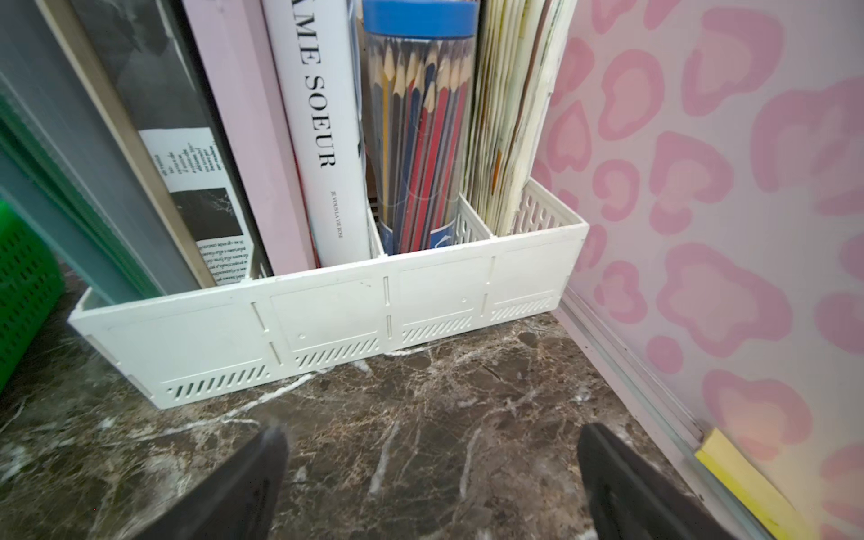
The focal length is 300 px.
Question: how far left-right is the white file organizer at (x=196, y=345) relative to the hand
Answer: Left 14.5 centimeters.

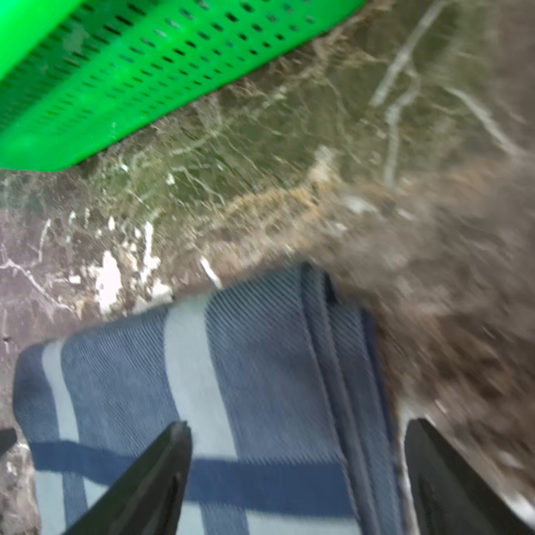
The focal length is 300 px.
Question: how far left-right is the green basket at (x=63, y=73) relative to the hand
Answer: Left 10.0 centimeters.

